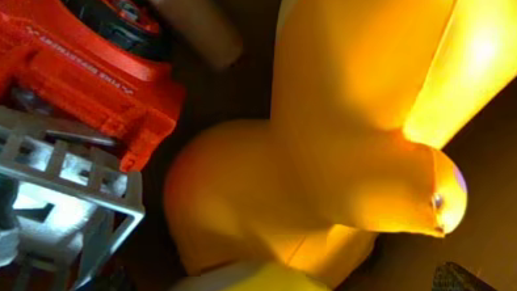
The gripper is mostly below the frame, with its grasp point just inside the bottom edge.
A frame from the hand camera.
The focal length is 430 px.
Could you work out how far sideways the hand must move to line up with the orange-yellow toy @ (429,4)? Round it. 1 in to the right.
